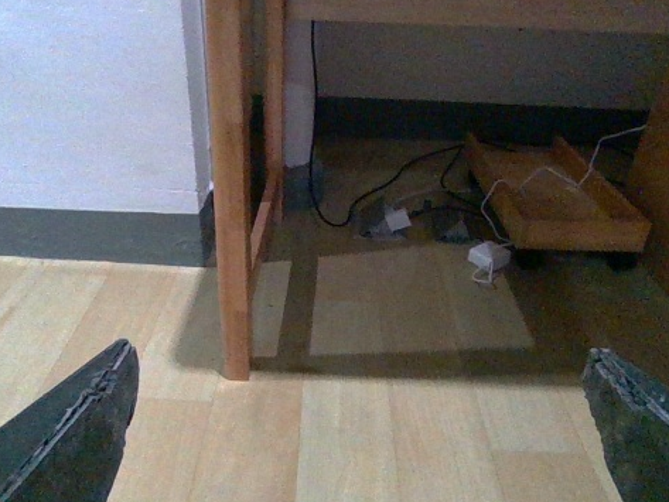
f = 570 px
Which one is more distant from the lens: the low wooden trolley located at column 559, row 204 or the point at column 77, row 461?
low wooden trolley located at column 559, row 204
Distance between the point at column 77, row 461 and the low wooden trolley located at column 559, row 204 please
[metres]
1.247
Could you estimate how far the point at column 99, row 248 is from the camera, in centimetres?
108.0
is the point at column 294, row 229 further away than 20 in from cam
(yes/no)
Yes.
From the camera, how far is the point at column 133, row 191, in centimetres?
113.8
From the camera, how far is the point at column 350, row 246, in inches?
43.0
